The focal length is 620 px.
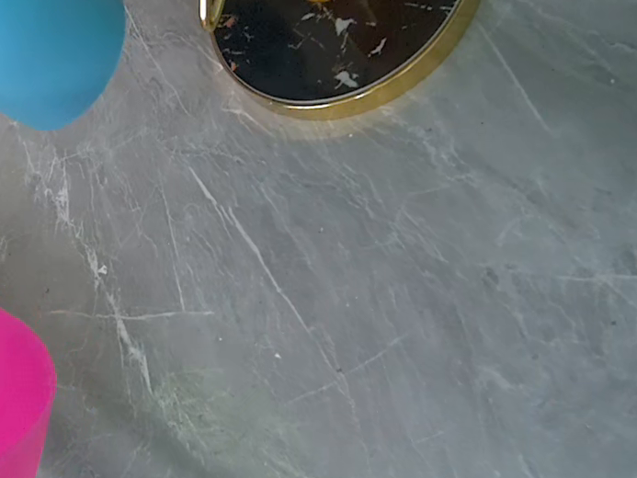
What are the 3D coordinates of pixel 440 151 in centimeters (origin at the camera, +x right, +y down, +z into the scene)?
(5.6, -4.3, 35.5)

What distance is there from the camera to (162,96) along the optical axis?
16.59 inches

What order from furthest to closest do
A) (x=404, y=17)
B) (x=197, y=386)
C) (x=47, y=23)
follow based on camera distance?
1. (x=197, y=386)
2. (x=404, y=17)
3. (x=47, y=23)

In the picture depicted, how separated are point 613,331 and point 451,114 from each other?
0.11 m

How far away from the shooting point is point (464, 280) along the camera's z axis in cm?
34.2

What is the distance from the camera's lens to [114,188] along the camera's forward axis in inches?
16.61

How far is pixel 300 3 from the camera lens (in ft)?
1.22

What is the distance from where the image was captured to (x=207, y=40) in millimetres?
416

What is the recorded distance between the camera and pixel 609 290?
323mm

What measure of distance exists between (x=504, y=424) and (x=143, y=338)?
19.8 cm

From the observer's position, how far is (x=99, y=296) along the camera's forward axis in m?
0.41

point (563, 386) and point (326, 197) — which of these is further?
point (326, 197)

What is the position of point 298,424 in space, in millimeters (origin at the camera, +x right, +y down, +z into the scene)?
(-15, 92, 354)

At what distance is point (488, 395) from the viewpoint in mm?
331

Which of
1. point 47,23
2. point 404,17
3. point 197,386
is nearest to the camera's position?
point 47,23

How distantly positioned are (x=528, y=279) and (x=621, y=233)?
39 millimetres

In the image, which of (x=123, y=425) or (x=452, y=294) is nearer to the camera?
(x=452, y=294)

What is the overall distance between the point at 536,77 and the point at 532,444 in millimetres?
158

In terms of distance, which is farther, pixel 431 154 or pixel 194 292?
pixel 194 292

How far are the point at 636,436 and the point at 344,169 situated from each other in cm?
16.3

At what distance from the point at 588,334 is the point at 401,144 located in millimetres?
114

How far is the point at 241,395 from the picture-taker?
36.7 cm

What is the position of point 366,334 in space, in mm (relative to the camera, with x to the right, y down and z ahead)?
(19, 45, 351)
